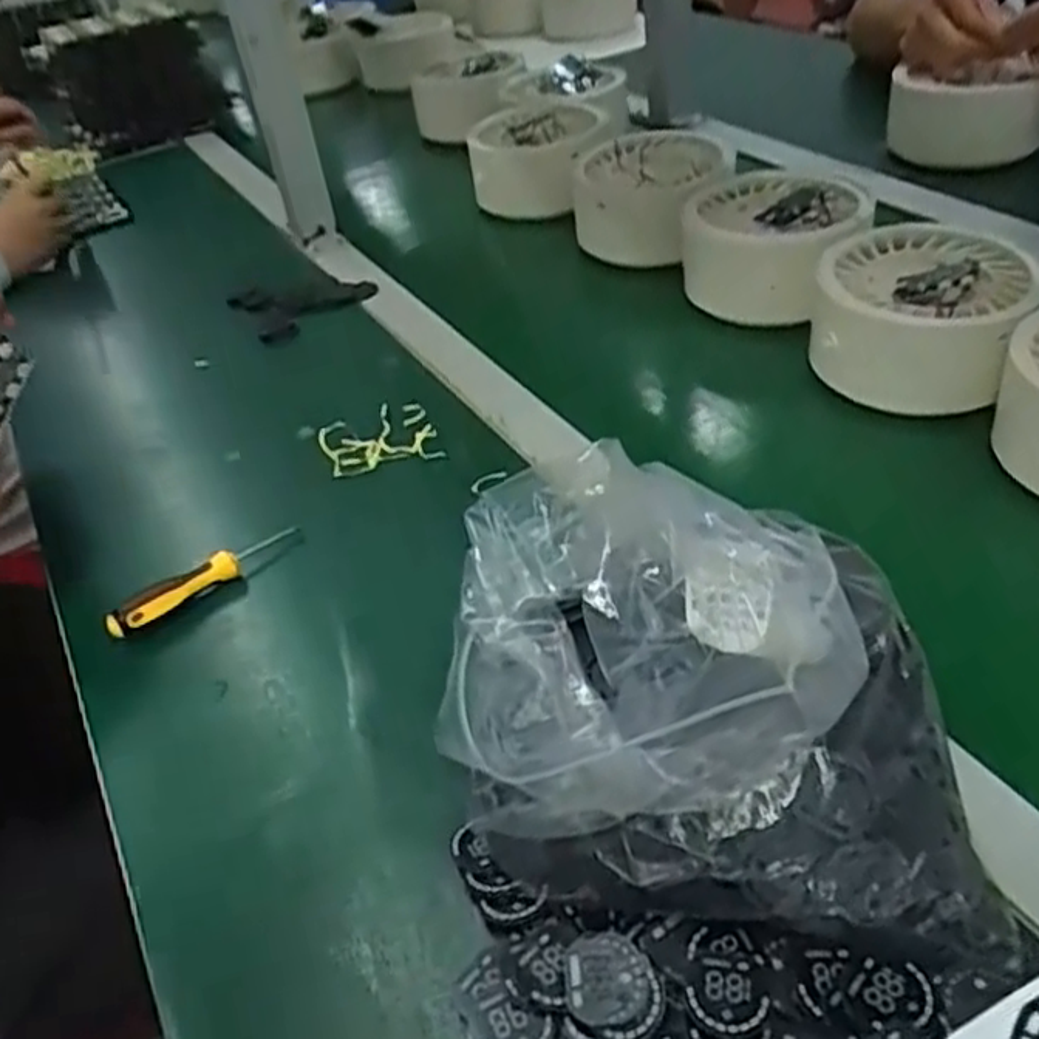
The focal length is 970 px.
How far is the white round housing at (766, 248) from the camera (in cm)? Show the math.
Edges: (681, 223), (872, 223)
Actual size across the view ~ 14.3 cm
Size in pixels = 872 - 681 = 191 px
Distance from the camera = focal length * actual size / size in pixels = 970 * 14.3 / 191 = 72.6 cm
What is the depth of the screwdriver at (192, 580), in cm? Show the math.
Edges: (106, 628), (299, 528)
Actual size across the view ~ 12.8 cm
Size in pixels = sqrt((299 - 106)**2 + (628 - 528)**2) = 217 px
Distance from the camera = focal length * actual size / size in pixels = 970 * 12.8 / 217 = 57.2 cm
